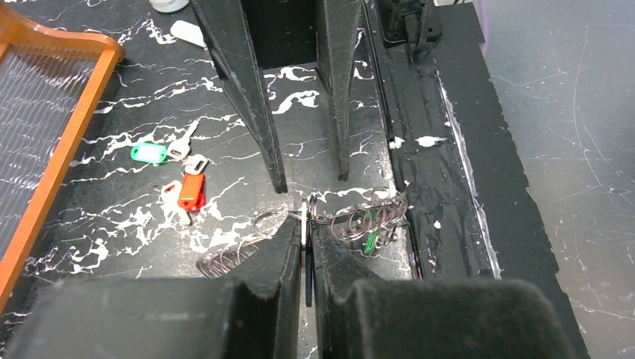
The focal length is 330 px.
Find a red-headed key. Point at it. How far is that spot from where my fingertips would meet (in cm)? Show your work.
Where the fingertips would meet: pixel (306, 221), depth: about 14.9 cm
Red-headed key: pixel (190, 191), depth: about 34.3 cm
Forward = object depth - fingertip depth = 34.3 - 14.9 = 19.4 cm
Right of the fingertips: about -12.6 cm
Down from the fingertips: about -0.9 cm
Total distance = sqrt(forward^2 + right^2 + down^2) = sqrt(19.4^2 + (-12.6)^2 + (-0.9)^2) = 23.2 cm
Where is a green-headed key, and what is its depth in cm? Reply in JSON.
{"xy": [150, 153], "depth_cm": 37.0}
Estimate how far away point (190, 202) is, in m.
0.34
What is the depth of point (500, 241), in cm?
29.8
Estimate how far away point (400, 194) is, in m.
0.33
